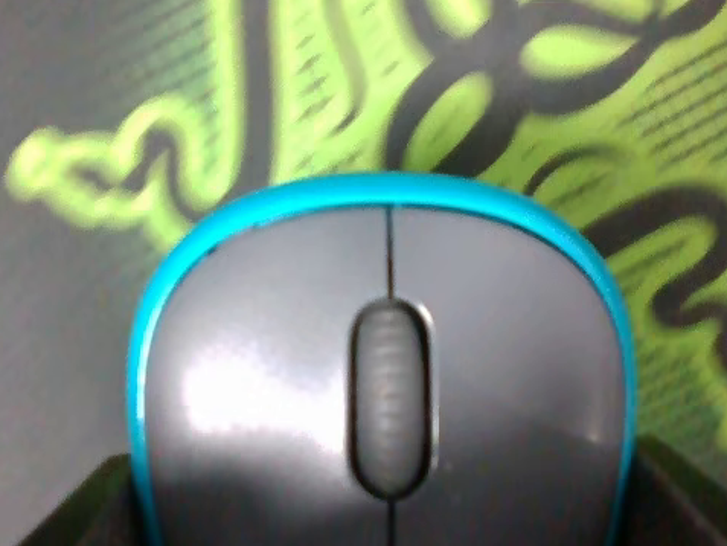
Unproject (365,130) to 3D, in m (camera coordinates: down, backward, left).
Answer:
(-0.027, -0.178, 0.000)

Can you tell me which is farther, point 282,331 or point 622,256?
point 622,256

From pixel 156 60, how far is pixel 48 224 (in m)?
0.037

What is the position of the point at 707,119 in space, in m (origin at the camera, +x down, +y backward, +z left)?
(-0.030, -0.185, -0.067)

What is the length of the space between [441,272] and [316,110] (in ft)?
0.272

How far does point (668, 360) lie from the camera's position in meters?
0.191

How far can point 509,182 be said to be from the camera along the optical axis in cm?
18.2

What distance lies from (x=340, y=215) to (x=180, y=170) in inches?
3.19

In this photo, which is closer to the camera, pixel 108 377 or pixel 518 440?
pixel 518 440

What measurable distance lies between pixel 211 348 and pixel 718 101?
0.416 feet

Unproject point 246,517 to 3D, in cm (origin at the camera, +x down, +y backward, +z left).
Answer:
(2.6, -10.0, 1.3)

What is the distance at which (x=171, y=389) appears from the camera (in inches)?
3.99

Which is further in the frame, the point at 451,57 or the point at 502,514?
the point at 451,57

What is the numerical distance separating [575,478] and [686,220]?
0.330 feet

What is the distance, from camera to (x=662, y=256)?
0.616 feet

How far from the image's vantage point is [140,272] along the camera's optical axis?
17.9cm

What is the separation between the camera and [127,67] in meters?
0.172

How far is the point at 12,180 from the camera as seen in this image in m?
0.173

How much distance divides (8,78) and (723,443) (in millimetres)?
159

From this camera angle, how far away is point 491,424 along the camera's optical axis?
101 mm

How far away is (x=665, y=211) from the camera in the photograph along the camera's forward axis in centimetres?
18.6
